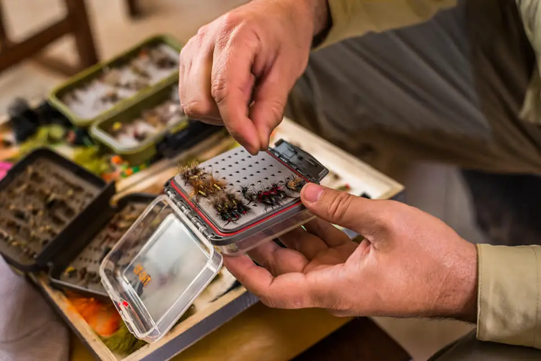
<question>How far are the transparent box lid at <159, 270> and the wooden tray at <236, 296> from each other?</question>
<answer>5.3 centimeters</answer>
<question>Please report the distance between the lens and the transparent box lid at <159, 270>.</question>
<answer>52.6 centimeters</answer>
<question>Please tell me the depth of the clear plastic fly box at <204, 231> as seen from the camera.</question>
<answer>49.3 centimeters</answer>
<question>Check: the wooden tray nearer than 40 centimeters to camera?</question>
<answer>no</answer>
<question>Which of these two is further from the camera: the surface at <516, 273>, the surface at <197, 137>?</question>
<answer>the surface at <197, 137></answer>
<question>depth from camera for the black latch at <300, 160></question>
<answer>53.4 centimeters</answer>
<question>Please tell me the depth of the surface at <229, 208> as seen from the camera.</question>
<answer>49.8 centimeters</answer>
